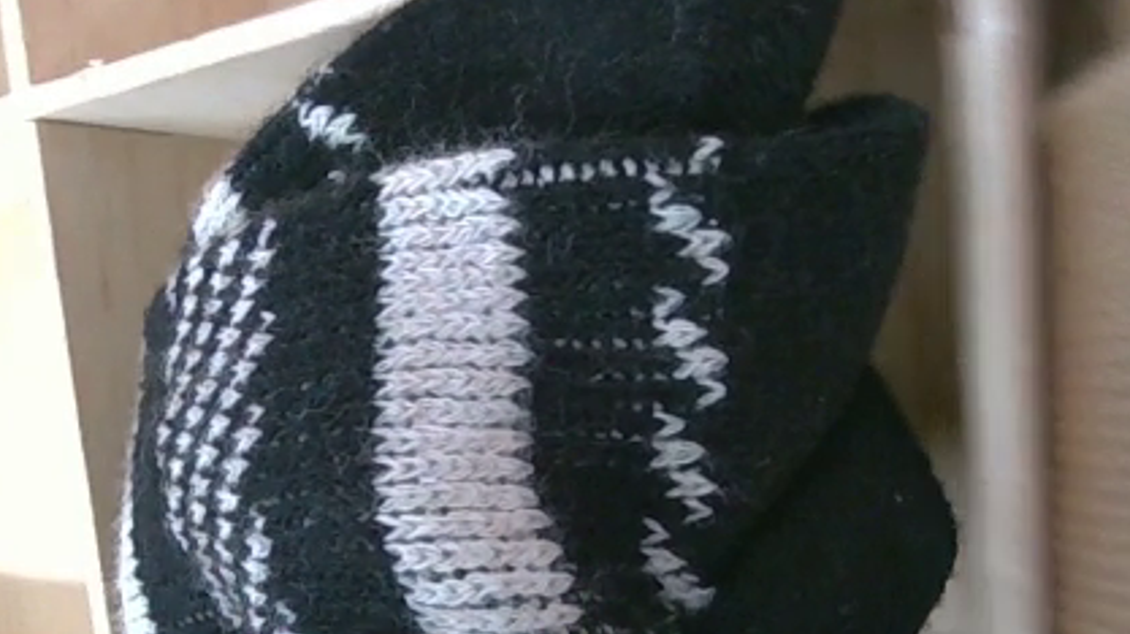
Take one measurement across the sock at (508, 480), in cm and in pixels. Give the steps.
Actual span ~ 4.7 cm
Endpoints: (143, 339), (735, 568)
Apparent span = sqrt((735 - 143)**2 + (568 - 339)**2) = 635 px
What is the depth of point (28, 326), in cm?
21.4
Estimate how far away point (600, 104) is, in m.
0.071
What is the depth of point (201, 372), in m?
0.077
